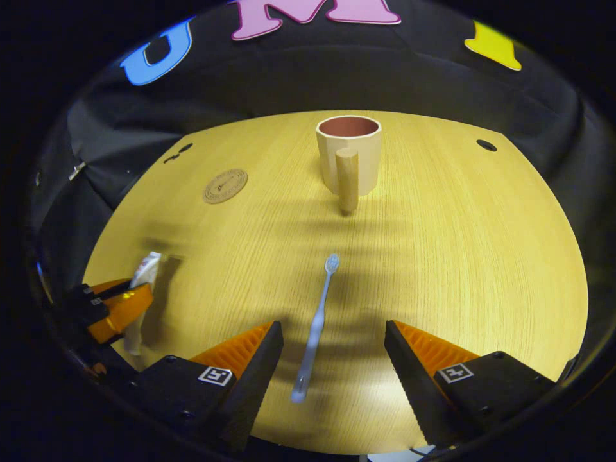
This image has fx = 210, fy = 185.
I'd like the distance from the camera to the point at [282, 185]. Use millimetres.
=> The z-distance from the camera to the point at [282, 185] is 319 mm.
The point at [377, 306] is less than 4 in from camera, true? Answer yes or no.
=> No.
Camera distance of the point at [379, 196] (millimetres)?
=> In camera coordinates, the point at [379, 196] has a depth of 267 mm.
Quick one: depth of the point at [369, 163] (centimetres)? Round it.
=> Looking through the camera, the point at [369, 163] is about 23 cm away.
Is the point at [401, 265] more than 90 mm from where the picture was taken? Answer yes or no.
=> Yes.
